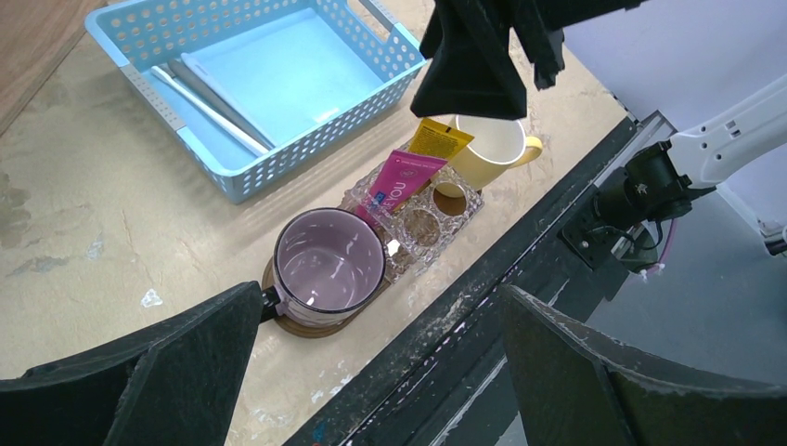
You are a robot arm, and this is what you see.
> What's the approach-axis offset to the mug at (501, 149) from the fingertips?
25.9 cm
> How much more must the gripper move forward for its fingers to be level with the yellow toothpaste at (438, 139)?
19.4 cm
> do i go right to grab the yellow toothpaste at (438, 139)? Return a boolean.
true
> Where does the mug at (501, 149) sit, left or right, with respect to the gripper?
right
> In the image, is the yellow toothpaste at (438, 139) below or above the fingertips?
above
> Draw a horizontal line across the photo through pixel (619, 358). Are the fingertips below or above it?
above
